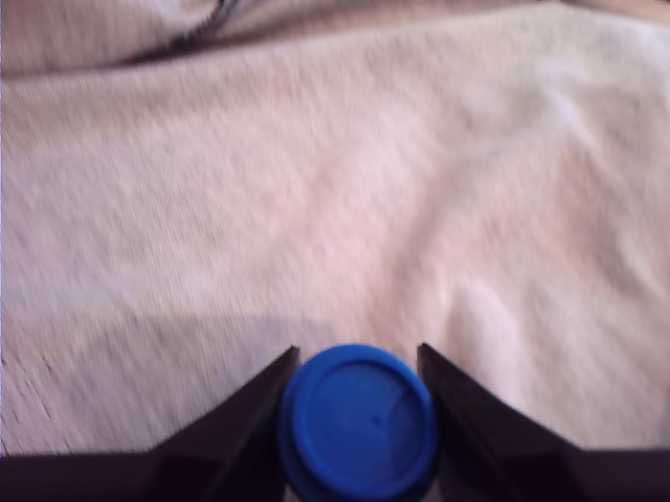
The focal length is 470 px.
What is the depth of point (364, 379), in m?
0.10
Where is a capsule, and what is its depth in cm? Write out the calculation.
Location: (359, 420)
Edges: (277, 423), (436, 423)
Size in the image = 436 - 277 = 159 px
Actual size: about 3.3 cm
Distance = focal length * actual size / size in the image = 470 * 3.3 / 159 = 9.8 cm
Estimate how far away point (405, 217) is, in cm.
19.1
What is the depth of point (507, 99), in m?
0.22
